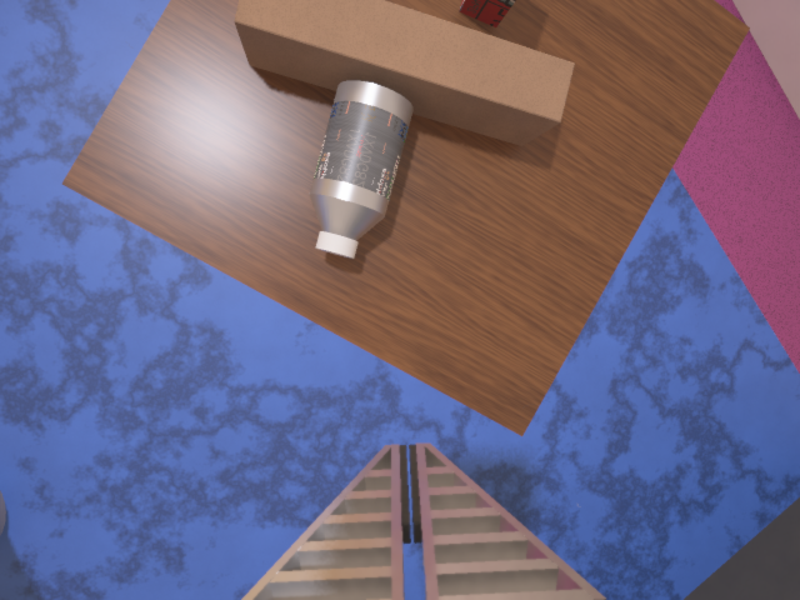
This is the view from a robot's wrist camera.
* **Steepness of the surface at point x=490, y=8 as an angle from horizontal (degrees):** 90
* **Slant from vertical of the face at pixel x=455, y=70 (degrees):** 90
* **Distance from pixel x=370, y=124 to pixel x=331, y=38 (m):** 0.059
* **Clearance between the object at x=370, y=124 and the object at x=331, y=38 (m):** 0.006
